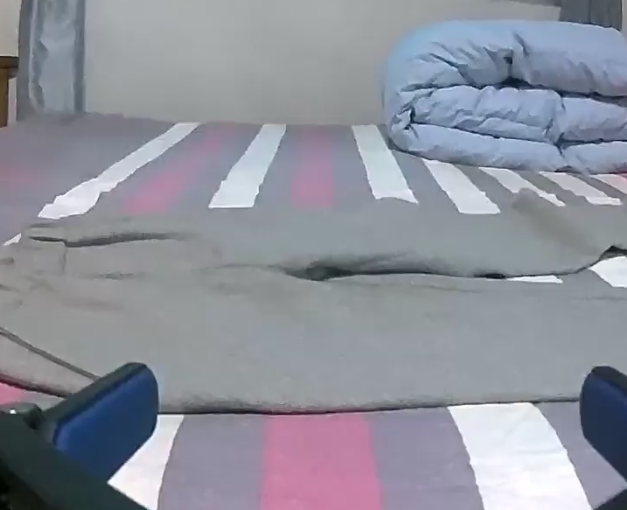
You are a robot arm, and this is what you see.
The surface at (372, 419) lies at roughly 12.8 inches from the camera.
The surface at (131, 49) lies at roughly 75.7 inches from the camera.
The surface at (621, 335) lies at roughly 16.6 inches from the camera.
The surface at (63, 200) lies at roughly 28.9 inches from the camera.
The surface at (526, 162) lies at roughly 44.1 inches from the camera.
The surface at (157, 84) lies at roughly 76.8 inches from the camera.
